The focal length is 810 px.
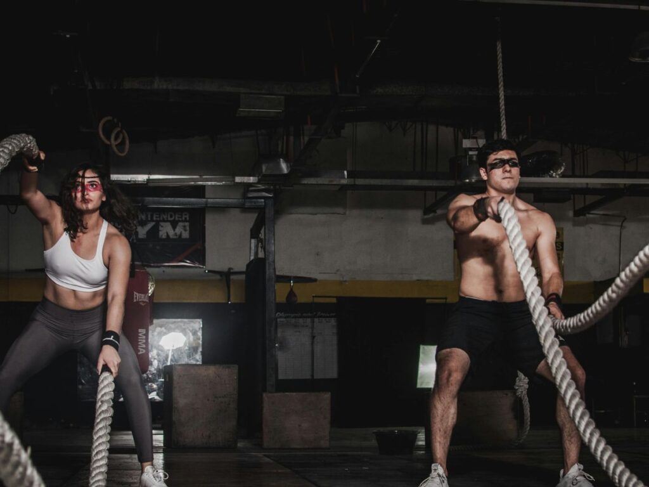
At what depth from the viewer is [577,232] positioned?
1243 cm

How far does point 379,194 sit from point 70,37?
284 inches

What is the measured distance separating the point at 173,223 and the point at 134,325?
412 cm

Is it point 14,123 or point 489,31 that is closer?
point 489,31

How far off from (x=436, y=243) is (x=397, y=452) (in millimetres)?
6270

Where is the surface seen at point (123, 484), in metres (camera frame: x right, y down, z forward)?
(-0.99, 1.19, 3.97)

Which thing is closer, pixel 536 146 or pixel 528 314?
pixel 528 314

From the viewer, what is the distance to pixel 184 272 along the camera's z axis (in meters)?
11.8

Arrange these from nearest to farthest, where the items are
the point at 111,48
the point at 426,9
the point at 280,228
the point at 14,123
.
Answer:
1. the point at 426,9
2. the point at 111,48
3. the point at 14,123
4. the point at 280,228

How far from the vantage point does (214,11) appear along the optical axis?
630cm

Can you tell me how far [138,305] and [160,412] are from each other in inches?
172

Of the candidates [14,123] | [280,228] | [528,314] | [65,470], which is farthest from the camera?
[280,228]

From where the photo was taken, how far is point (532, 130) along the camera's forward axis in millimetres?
8414

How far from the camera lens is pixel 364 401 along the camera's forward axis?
467 inches

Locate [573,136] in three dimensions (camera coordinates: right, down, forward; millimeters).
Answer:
(3710, -1589, 11977)

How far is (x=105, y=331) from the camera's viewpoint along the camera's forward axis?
322cm

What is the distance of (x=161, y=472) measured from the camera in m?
3.34

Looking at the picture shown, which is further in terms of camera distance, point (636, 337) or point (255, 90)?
point (636, 337)

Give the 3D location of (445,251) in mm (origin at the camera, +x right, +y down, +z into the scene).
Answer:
(1856, 121, 12312)

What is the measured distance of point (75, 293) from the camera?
3408 mm

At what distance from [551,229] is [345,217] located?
834 cm

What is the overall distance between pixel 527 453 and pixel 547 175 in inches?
101

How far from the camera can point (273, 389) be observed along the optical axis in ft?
24.1
